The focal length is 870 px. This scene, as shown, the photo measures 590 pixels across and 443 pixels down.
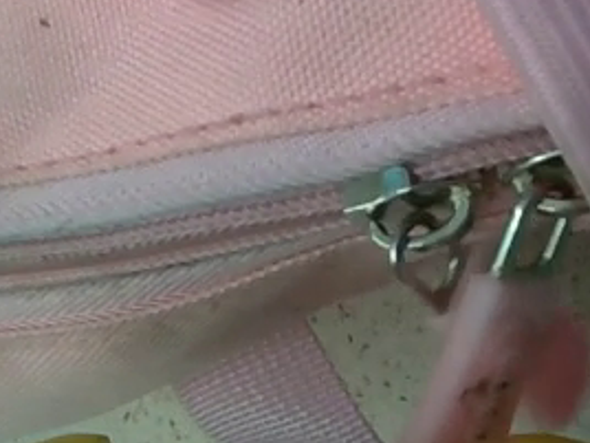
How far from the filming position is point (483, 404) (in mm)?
104

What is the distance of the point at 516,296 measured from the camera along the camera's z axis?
9.4cm

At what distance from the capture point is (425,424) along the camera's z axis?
0.107 m

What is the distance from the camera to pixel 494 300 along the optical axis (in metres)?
0.095

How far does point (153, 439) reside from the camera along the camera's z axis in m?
0.269
